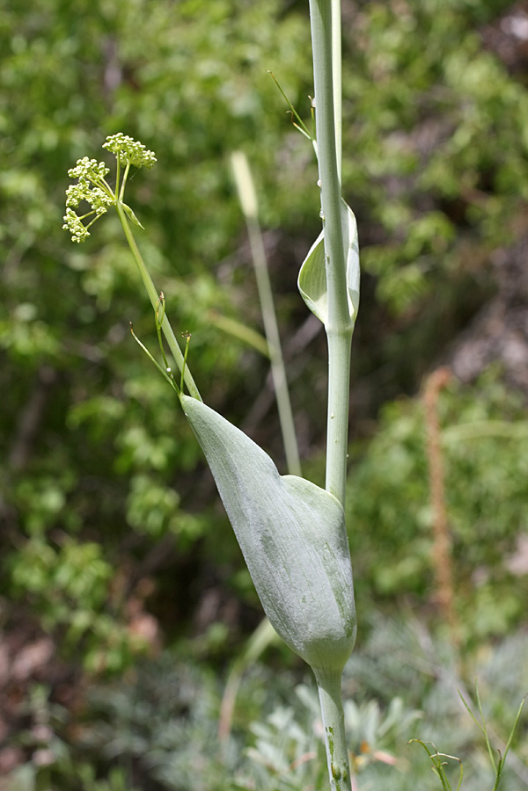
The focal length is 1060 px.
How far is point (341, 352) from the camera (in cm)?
33.2
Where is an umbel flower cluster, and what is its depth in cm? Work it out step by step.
Position in the image: (99, 184)
Endpoints: (66, 229), (135, 141)
Size in the image = √((135 - 66)² + (229 - 141)²) = 112 px
Physical size ≈ 3.4 cm
Depth = focal length × physical size / size in the image = 1060 × 3.4 / 112 = 32.2 cm
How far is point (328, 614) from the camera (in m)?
0.310
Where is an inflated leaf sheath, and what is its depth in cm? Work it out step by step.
Position in the image: (283, 540)
Endpoints: (186, 395), (347, 656)
Size in the image = √((347 - 186)² + (656 - 395)²) = 307 px
Physical size ≈ 9.1 cm
Depth = focal length × physical size / size in the image = 1060 × 9.1 / 307 = 31.4 cm
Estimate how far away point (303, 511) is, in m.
0.313
